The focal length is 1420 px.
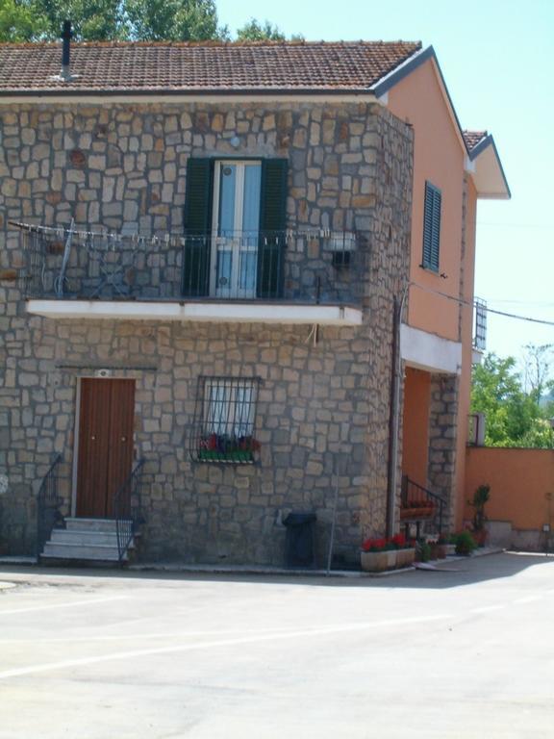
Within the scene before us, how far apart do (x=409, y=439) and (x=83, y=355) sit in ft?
25.1

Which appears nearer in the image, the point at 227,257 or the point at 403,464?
the point at 227,257

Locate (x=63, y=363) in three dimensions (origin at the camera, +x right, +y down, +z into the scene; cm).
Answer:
(-336, -10, 2233)

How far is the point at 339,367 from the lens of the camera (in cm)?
2152

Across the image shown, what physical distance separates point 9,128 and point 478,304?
1089 centimetres

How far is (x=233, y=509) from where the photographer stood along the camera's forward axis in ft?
71.2

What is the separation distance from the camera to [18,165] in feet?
74.3

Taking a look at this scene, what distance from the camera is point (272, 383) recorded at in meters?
21.7

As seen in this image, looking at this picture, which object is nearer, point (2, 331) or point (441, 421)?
point (2, 331)

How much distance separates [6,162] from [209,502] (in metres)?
6.36

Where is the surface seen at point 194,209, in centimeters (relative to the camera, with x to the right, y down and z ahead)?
(-127, -248, 2194)

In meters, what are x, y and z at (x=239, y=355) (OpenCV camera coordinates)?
(-0.57, -0.22, 21.88)

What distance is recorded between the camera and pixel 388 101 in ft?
71.8

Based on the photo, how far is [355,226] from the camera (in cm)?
2158

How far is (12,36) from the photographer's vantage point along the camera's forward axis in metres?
41.4

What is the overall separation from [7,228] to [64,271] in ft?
4.06

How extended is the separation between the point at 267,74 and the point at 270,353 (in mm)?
4488

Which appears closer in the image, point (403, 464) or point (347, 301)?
point (347, 301)

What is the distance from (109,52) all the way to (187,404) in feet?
23.1

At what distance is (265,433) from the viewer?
21.7 m

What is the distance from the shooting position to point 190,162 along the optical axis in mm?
22016
